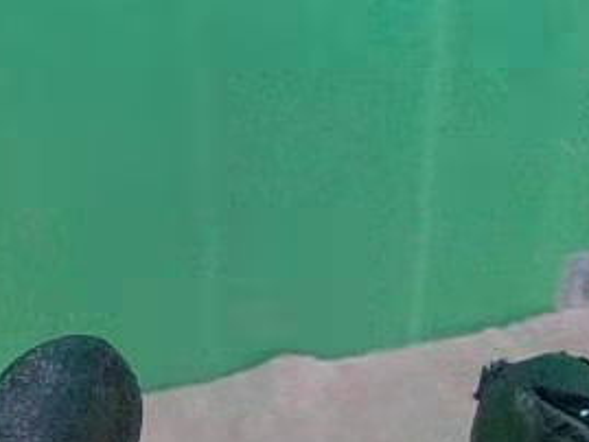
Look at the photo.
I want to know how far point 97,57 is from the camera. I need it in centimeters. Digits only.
29.5
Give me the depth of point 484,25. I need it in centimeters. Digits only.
33.7
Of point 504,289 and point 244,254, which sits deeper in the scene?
point 504,289
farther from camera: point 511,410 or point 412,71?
point 412,71
